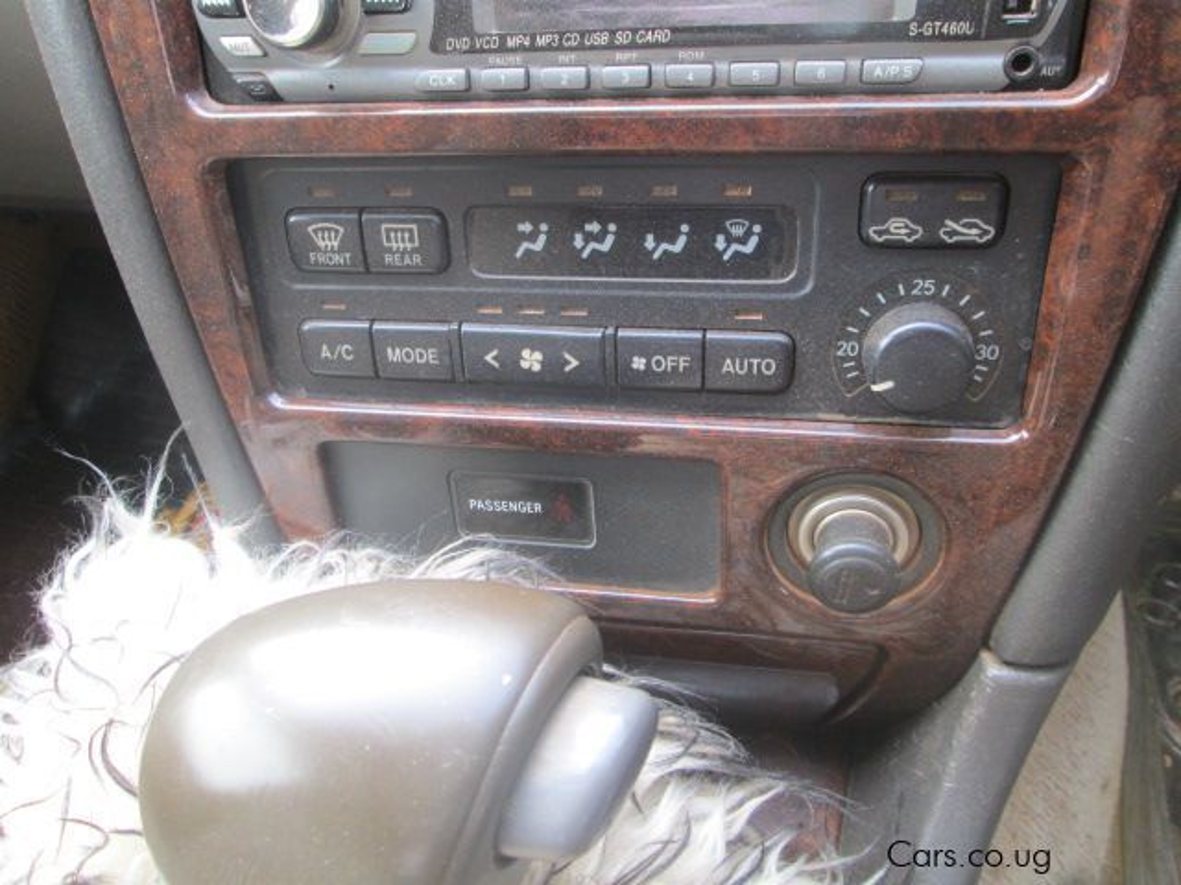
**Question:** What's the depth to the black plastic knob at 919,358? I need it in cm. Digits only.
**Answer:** 30.9

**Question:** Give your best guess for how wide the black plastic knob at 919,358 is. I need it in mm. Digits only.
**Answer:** 22

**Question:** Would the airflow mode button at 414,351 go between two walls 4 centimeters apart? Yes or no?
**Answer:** Yes.

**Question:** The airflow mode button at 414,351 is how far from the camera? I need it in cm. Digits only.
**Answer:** 34.3

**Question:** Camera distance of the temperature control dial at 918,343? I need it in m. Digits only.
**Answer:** 0.309

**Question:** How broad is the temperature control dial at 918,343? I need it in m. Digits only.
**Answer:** 0.033

